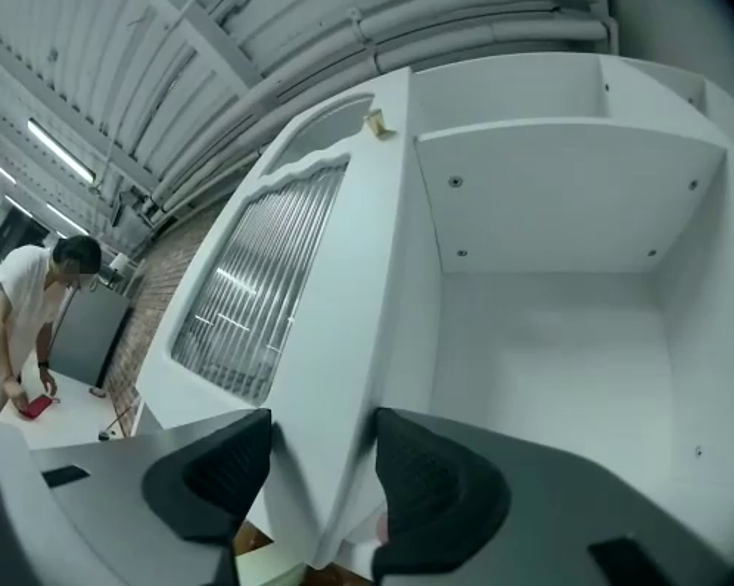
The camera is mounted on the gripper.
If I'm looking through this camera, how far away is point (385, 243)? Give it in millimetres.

approx. 132mm

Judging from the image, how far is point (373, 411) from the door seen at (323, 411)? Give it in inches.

approx. 1.0in

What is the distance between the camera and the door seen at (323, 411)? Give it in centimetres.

approx. 10.7cm

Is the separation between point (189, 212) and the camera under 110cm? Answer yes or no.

no

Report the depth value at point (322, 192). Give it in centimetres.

approx. 21.5cm

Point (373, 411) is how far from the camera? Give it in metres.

approx. 0.112m

